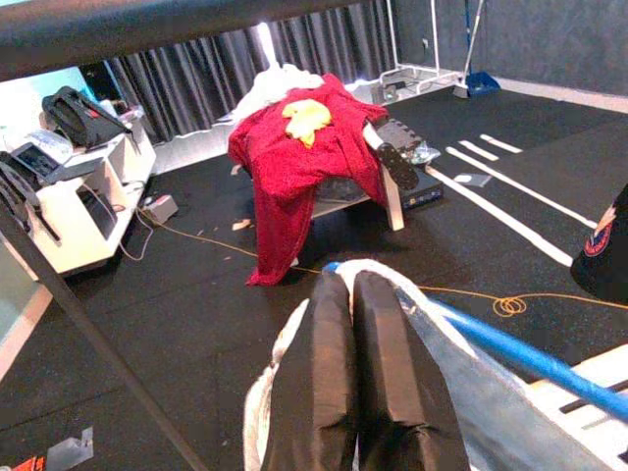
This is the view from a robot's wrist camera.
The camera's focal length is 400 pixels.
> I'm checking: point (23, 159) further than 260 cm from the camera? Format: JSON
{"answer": false}
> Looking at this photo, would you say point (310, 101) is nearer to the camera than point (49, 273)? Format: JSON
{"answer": false}
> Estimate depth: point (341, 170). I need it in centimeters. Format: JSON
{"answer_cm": 125}
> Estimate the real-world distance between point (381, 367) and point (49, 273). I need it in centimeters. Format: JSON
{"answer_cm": 50}
